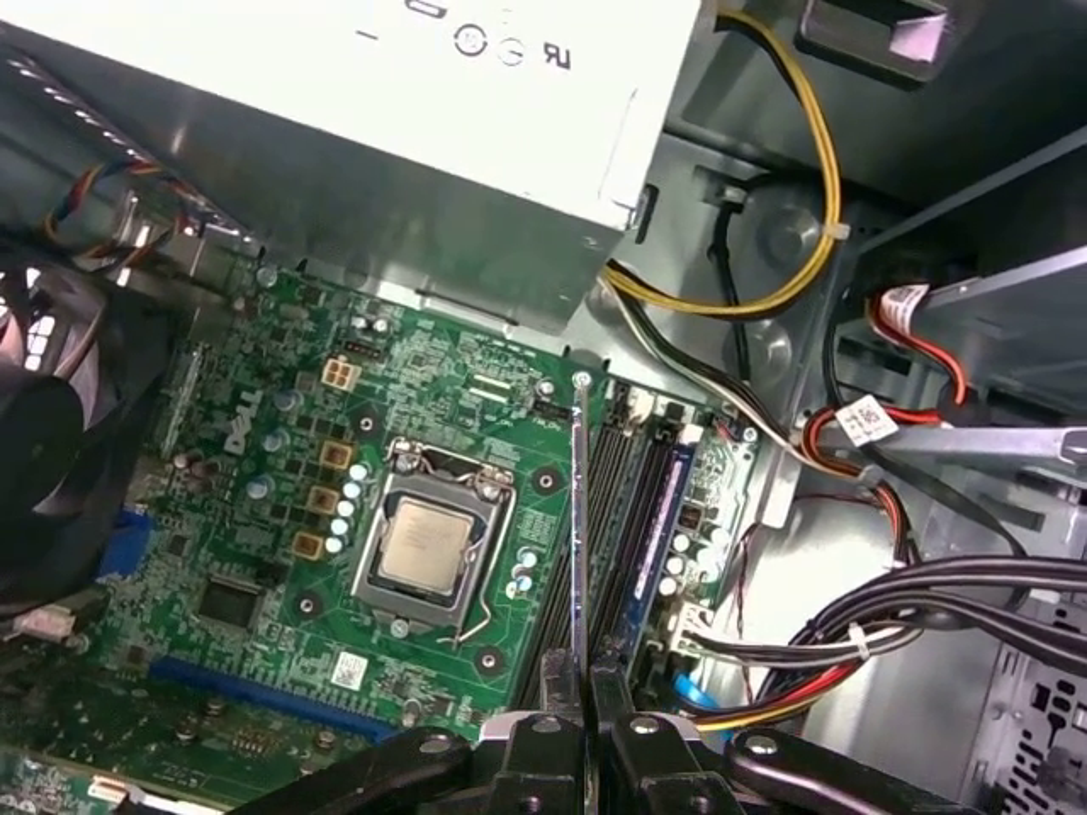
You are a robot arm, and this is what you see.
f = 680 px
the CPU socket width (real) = 5.0 cm
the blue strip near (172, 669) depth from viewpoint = 25.2 cm
